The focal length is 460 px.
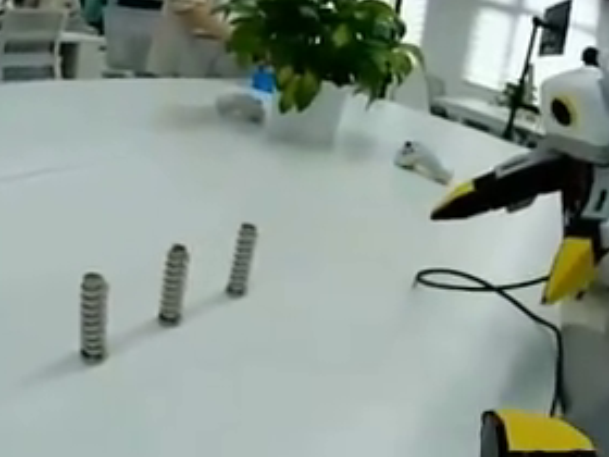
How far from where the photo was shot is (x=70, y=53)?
2773 mm

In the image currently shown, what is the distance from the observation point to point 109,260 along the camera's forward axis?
1.159 feet

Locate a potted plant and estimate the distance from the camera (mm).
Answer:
(309, 35), 759 mm

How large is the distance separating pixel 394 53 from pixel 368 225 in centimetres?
42.9

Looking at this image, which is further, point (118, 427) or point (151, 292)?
point (151, 292)

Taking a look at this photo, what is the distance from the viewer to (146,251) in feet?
1.252

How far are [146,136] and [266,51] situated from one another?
27.0 cm

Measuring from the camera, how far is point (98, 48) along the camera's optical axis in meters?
2.802

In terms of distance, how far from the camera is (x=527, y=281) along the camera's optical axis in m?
0.496

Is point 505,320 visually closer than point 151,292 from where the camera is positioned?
No

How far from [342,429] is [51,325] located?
0.194 metres

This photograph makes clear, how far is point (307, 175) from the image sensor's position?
27.12 inches

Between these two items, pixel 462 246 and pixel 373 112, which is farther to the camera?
pixel 373 112

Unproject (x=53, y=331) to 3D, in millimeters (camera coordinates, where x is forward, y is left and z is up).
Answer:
(257, 157, -69)

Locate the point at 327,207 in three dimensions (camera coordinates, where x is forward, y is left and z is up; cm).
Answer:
(57.6, -2.9, 2.6)

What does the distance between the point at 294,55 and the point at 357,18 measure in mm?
132

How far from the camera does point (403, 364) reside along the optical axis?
31.9 cm

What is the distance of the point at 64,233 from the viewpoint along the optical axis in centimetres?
36.9
